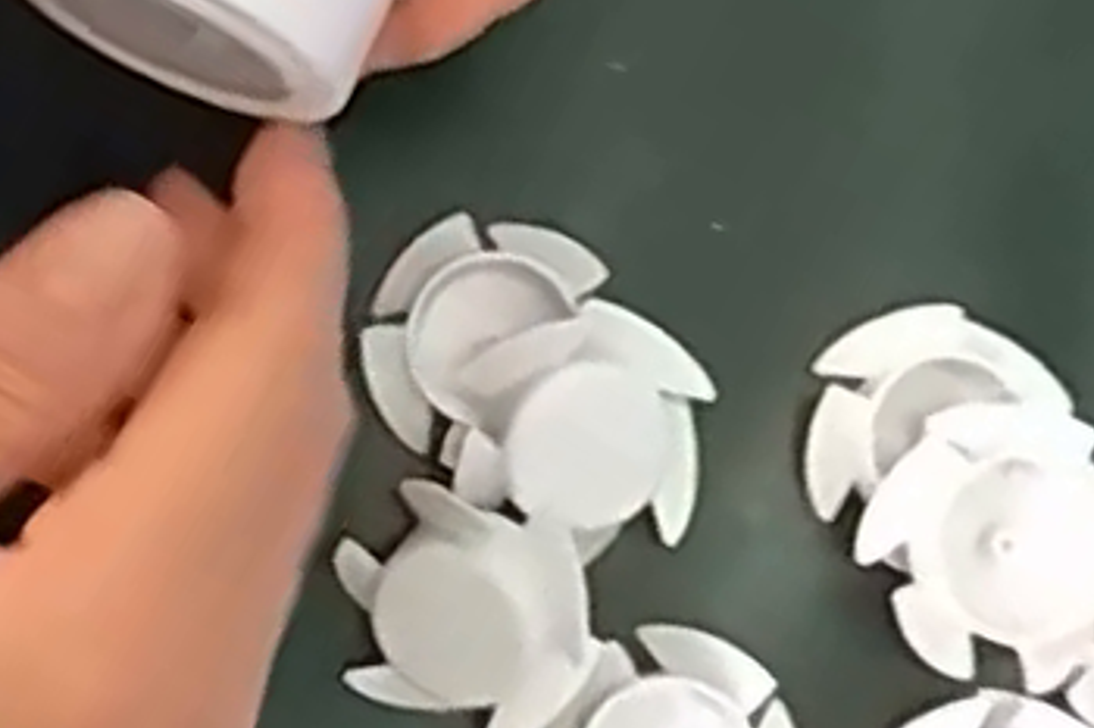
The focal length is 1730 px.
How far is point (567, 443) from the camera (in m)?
0.26
